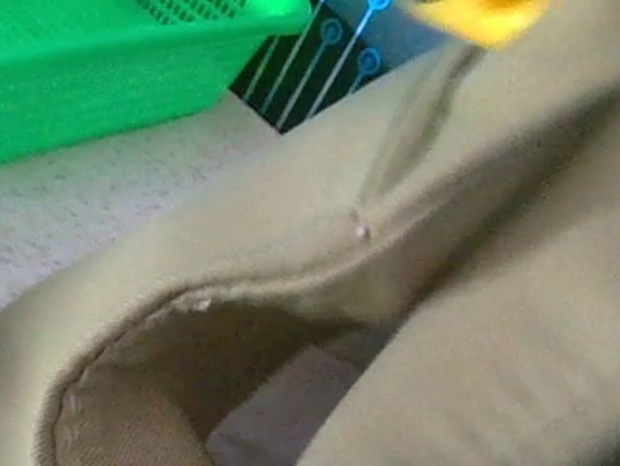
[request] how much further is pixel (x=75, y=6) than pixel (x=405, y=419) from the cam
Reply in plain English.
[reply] Along the optical axis, pixel (x=75, y=6) is offset behind pixel (x=405, y=419) by 0.491 m.
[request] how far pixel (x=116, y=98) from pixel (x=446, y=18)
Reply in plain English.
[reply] distance from pixel (x=116, y=98) to pixel (x=446, y=18) is roughly 0.345 m
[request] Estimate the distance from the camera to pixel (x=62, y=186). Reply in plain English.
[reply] The camera's distance to pixel (x=62, y=186) comes out to 0.422 m.
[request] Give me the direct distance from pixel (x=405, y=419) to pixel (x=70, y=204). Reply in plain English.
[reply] The vector from pixel (x=405, y=419) to pixel (x=70, y=204) has a length of 0.365 m.
